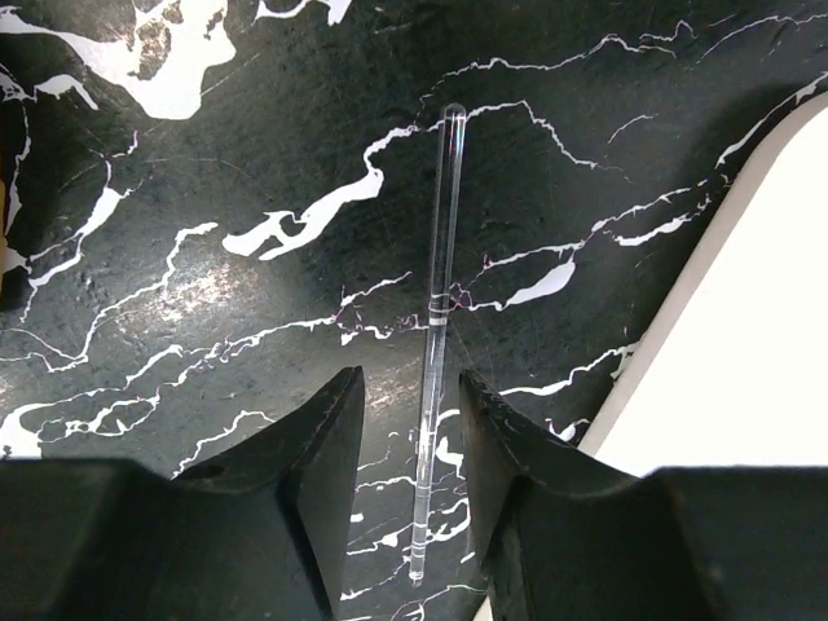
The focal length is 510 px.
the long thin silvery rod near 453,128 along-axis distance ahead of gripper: 2.2 in
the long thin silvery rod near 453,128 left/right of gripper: right
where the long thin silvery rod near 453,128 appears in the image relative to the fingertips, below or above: above
